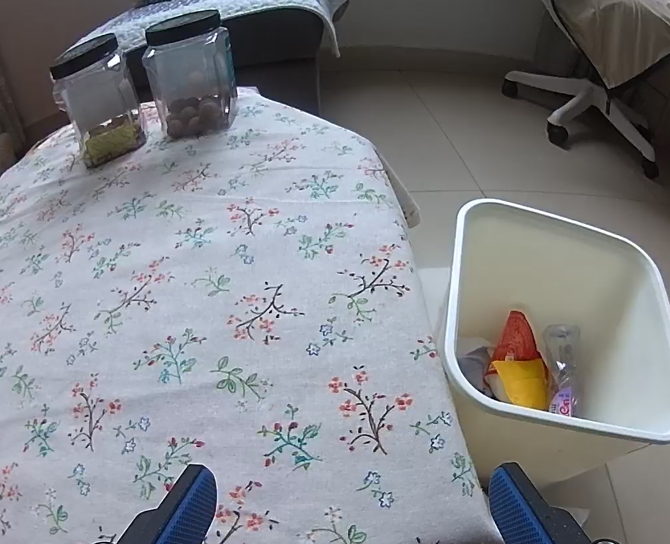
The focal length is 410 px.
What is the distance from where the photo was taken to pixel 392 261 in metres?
0.326

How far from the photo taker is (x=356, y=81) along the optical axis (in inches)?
49.55

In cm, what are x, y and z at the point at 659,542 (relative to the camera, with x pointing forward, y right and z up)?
(34.3, 46.6, -35.1)

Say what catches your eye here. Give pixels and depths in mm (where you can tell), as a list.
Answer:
- office chair (604, 28)
- white trash bin (663, 319): 290 mm
- crushed clear plastic bottle (564, 359)

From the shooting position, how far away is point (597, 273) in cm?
38.0

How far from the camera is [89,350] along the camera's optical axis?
0.925 ft

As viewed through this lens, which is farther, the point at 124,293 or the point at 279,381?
the point at 124,293

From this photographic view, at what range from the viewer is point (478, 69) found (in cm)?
133.6

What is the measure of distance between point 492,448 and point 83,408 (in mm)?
321

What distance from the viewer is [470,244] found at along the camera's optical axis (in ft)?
1.284

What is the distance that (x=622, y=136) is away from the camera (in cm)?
113.0

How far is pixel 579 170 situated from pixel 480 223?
30.81 inches

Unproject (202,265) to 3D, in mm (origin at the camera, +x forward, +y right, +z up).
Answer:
(337, -113, 9)

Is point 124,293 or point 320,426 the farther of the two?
point 124,293

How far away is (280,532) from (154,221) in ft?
1.027

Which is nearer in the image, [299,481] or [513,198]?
[299,481]

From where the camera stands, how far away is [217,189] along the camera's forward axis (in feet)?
1.344

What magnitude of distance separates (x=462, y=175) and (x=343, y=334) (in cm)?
70.7
